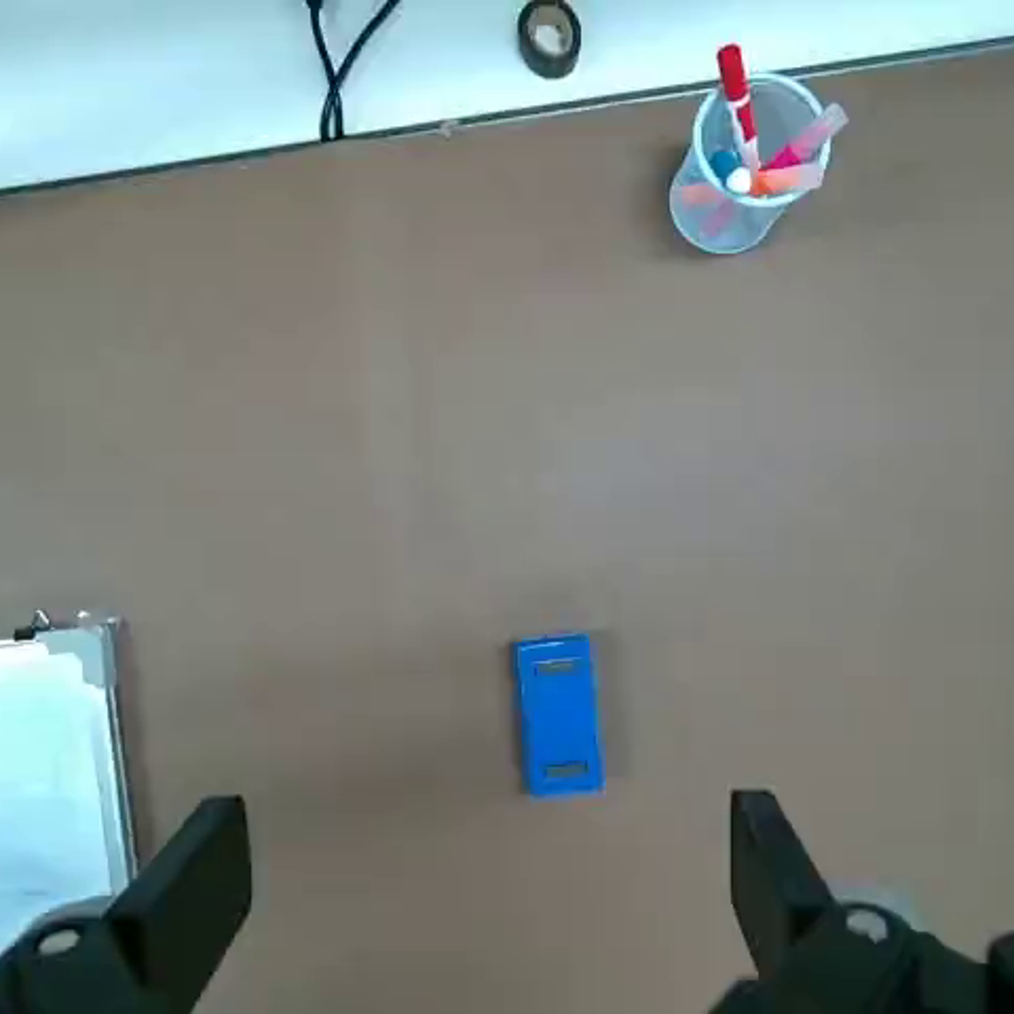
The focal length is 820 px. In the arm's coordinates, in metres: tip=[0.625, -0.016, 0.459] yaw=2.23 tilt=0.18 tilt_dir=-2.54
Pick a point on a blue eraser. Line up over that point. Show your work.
Blue eraser: at (554, 666)
Going straight down, the gripper lands at: (526, 621)
Offset right in the image ~ 0.020 m
Offset up in the image ~ -0.028 m
Image right, in the arm's axes = (cos(yaw), sin(yaw)) = (cos(2.23), sin(2.23)) = (-0.612, 0.790)
Image up, in the arm's axes = (-sin(yaw), cos(yaw)) = (-0.790, -0.612)
Move = offset right * image right + offset up * image up = 0.020 * (-0.612, 0.790) + (-0.028) * (-0.790, -0.612) = (0.010, 0.033) m
Goal = tip + move = (0.625, -0.016) + (0.010, 0.033) = (0.635, 0.017) m
Length of the move = sqrt(0.010**2 + 0.033**2) = 0.034 m
Already lined up (within 0.02 m)? 0.034 >= 0.02, so no
